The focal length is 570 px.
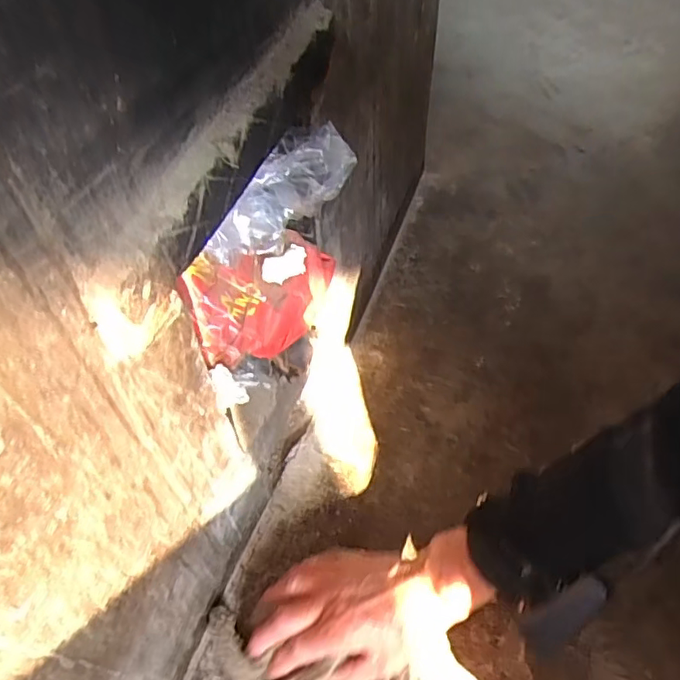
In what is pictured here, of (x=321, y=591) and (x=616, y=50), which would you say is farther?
(x=616, y=50)

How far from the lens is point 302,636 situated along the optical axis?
1.407 ft

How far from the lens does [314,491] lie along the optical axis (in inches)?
21.68

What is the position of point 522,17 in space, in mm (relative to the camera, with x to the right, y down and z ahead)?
(341, -604, 1067)

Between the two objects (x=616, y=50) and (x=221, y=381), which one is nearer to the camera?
(x=221, y=381)

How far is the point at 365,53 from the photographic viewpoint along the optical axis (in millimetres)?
449

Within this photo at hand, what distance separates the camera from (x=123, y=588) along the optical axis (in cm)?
31.6

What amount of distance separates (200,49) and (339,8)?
0.172 metres

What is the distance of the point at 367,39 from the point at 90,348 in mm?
339

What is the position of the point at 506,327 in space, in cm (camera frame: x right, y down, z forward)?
(19.5, -1.5, 66.5)

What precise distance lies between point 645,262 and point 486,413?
0.312m

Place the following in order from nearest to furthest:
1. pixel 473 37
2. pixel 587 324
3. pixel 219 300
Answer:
pixel 219 300, pixel 587 324, pixel 473 37

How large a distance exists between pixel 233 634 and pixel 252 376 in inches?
7.96

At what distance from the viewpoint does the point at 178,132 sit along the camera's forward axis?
25.0cm

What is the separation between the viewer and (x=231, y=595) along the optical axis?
0.490 m

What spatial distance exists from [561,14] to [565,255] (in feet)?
2.010

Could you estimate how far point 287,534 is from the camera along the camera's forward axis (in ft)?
1.724

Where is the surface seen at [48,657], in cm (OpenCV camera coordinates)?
(-13.5, 14.7, 26.4)

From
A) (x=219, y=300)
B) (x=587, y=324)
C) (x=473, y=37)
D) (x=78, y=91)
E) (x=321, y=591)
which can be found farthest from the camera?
(x=473, y=37)

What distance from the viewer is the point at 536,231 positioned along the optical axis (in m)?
0.751

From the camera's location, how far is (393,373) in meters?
0.625

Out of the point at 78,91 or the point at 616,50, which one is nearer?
the point at 78,91

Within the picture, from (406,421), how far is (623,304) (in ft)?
1.011
